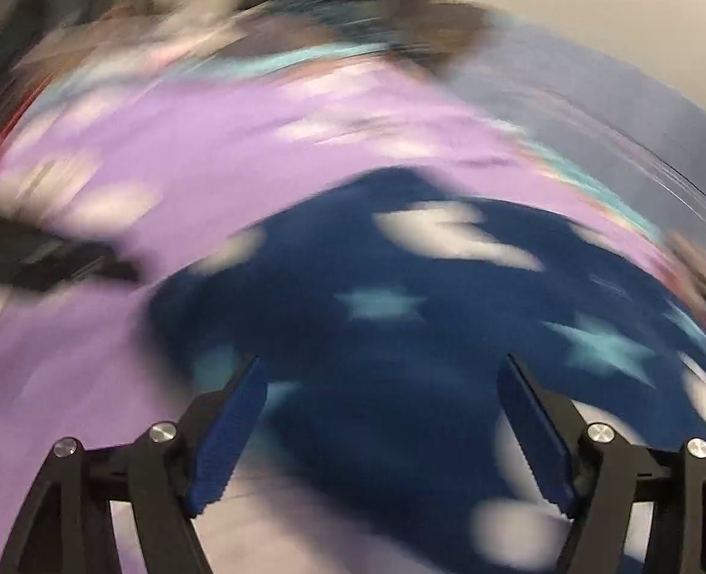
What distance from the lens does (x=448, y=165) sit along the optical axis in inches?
19.10

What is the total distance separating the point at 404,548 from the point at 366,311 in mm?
104

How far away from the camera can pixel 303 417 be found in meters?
0.140

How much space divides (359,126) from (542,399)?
0.536 meters

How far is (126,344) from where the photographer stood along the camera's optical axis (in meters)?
0.173

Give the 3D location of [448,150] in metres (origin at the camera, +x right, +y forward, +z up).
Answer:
(0.169, 0.618, 0.242)

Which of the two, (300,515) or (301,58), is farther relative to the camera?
(301,58)

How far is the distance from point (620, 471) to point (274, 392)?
4.91 inches

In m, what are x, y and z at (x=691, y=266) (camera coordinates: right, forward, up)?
(0.487, 0.373, 0.019)

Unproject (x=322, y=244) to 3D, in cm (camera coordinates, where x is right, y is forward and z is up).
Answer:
(-1.6, 19.1, 2.2)

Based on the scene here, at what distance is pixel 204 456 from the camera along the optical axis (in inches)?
2.76

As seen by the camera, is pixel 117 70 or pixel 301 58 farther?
pixel 301 58

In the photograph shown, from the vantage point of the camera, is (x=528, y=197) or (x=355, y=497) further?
(x=528, y=197)

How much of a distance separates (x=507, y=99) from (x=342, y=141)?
0.677 metres

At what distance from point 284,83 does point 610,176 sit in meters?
0.812

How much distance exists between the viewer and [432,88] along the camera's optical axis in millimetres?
736

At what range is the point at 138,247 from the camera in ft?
0.769

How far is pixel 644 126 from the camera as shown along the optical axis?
2.413 ft

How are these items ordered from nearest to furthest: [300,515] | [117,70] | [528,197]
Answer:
[300,515] < [117,70] < [528,197]

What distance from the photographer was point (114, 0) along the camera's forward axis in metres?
2.302

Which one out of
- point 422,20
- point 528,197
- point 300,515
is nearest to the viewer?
point 300,515

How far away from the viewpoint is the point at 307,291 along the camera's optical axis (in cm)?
16.7

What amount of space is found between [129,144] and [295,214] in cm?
26.5
